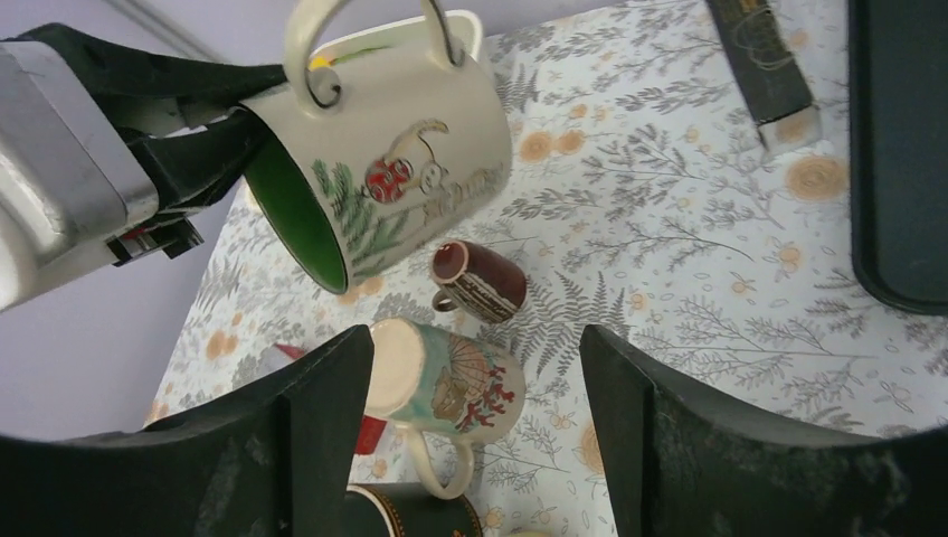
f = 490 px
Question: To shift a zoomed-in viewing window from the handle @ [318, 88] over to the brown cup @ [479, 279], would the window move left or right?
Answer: Right.

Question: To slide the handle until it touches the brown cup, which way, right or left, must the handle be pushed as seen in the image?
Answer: Right.

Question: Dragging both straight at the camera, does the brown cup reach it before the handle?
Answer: No.

